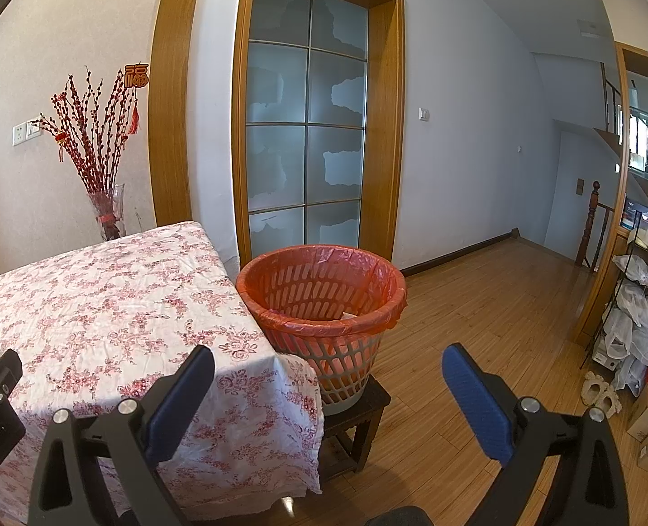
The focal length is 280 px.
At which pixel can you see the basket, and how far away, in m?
[322, 288], 0.611 m

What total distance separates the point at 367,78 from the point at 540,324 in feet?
6.834

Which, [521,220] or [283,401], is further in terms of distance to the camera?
[521,220]

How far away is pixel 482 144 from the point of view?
6.879ft

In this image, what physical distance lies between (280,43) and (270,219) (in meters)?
1.084

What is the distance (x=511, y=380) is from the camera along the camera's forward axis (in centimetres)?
107.0

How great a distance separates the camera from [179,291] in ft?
1.273

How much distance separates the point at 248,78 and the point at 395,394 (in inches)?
68.06

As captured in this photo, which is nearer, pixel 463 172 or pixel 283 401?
pixel 283 401

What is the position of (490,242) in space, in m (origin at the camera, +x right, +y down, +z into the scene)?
(1.935, -0.248, 2.826)

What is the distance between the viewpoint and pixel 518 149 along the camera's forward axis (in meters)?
2.548

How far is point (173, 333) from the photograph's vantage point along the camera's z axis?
0.976ft

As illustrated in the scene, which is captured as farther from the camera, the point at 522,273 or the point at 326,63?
the point at 522,273

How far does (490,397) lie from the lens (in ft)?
0.228

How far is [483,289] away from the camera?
6.311ft

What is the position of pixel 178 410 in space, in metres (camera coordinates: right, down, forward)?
(-0.049, 0.049, 0.074)

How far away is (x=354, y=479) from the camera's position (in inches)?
28.22

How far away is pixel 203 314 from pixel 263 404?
139mm
